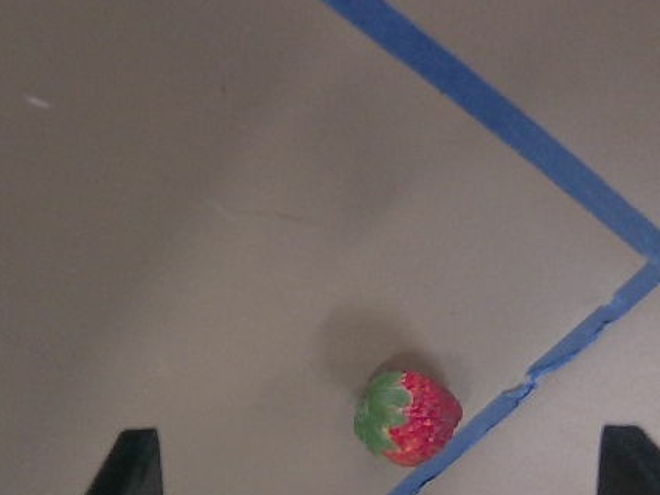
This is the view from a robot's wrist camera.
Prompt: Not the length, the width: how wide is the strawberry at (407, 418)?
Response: 3.1 cm

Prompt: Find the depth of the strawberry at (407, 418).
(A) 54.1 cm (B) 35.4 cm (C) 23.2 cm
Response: C

